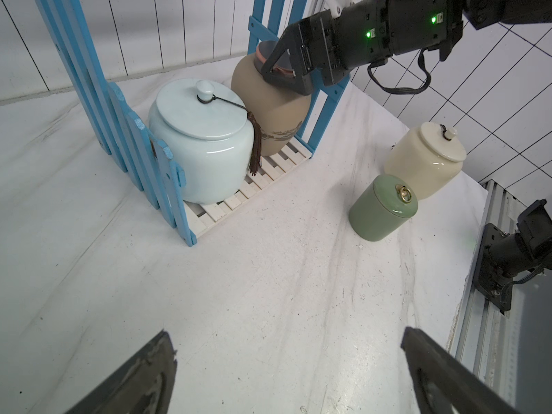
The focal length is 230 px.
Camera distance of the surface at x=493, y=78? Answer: It's roughly 542 mm from the lens.
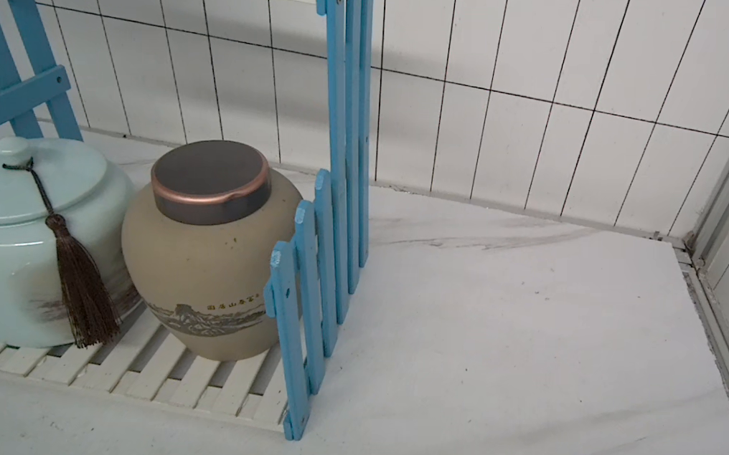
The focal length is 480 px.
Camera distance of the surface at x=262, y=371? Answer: It's roughly 419 mm from the lens.
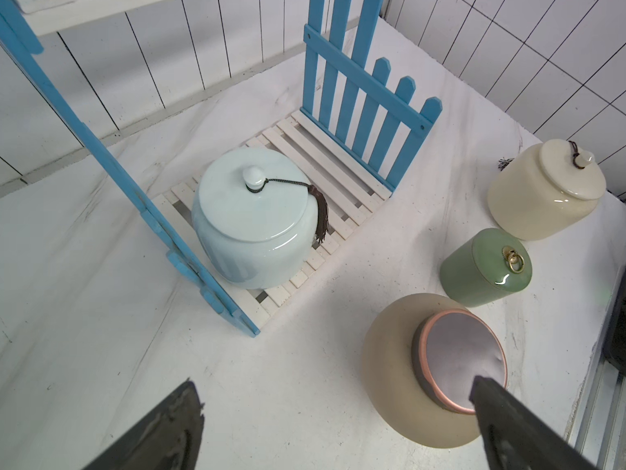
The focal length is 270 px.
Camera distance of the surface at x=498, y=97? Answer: It's roughly 605 mm from the lens.
